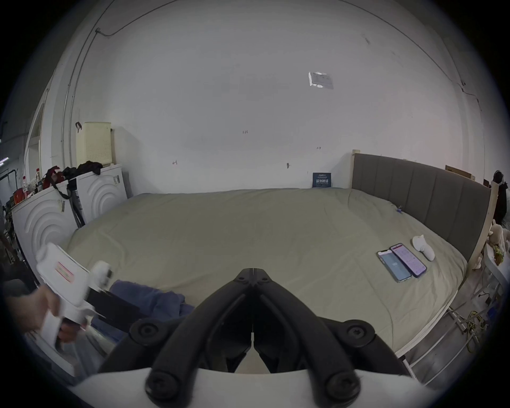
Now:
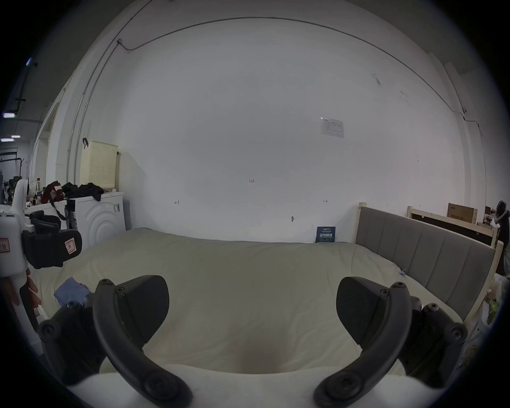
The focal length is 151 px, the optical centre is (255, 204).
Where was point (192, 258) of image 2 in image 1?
[193, 206]
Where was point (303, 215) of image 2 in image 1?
[297, 162]
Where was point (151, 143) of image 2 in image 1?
[144, 112]
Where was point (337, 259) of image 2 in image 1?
[333, 198]
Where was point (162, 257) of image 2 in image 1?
[164, 210]
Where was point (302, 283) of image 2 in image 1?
[300, 214]
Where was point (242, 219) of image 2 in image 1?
[239, 169]
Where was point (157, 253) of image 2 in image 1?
[160, 207]
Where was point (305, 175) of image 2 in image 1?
[297, 123]
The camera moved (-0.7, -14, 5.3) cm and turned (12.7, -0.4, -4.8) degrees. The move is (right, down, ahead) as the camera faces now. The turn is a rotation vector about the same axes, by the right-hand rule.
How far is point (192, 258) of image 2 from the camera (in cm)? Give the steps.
Same point in image 1: (193, 206)
Lens distortion: too large to triangulate
Depth ≈ 77.3 cm
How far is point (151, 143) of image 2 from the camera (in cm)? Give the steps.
Same point in image 1: (144, 112)
Lens distortion: too large to triangulate
Depth ≈ 113.9 cm
